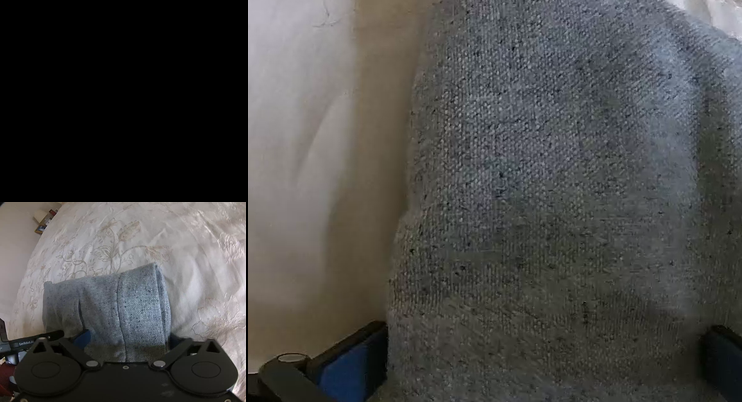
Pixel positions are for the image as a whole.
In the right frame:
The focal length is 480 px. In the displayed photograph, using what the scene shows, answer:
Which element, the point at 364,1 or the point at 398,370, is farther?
the point at 364,1

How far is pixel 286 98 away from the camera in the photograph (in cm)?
14.0

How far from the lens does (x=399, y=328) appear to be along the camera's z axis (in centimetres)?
11.2

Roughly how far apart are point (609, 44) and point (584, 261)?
0.209ft

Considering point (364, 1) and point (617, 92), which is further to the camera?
point (364, 1)

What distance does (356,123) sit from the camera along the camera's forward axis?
0.141m

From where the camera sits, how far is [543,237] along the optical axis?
0.372 feet

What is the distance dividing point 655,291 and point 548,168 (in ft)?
0.137

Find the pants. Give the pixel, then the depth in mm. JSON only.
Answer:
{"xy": [591, 176], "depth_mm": 121}

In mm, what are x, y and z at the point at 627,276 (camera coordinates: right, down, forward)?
(33, 19, 115)

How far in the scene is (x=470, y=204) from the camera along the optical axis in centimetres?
11.3

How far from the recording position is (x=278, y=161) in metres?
0.133

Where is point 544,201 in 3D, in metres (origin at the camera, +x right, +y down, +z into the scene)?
(0.012, 0.000, 0.115)

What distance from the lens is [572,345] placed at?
111 mm

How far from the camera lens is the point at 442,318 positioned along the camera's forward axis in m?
0.111

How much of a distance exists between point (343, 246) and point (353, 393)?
0.139 feet
